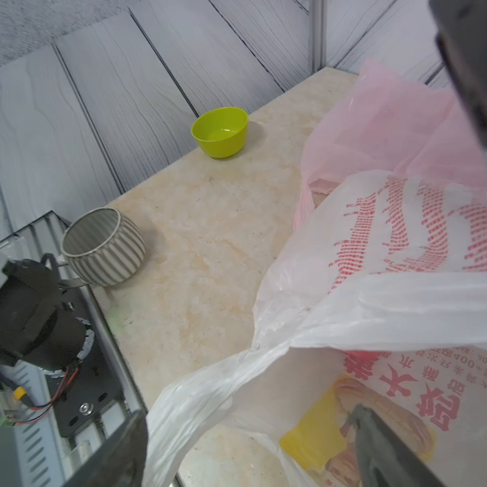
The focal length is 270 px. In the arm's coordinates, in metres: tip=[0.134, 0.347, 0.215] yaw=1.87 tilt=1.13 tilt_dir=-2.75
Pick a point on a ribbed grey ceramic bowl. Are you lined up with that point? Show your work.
Ribbed grey ceramic bowl: at (102, 248)
Where the gripper would land, going straight down: (294, 458)
Error right in the picture ≈ -0.223 m
Error up in the picture ≈ 0.202 m
Picture right, in the arm's axes = (cos(yaw), sin(yaw)) = (cos(1.87), sin(1.87)) = (-0.295, 0.956)
Picture up, in the arm's axes = (-sin(yaw), cos(yaw)) = (-0.956, -0.295)
Move = error right · picture right + error up · picture up = -0.223 · (-0.295, 0.956) + 0.202 · (-0.956, -0.295) = (-0.127, -0.273) m
Target = tip + move = (0.134, 0.347) + (-0.127, -0.273) = (0.007, 0.074) m
Distance to move = √((-0.127)² + (-0.273)²) = 0.301 m
Lined up (within 0.02 m)? 0.301 ≥ 0.02, so no
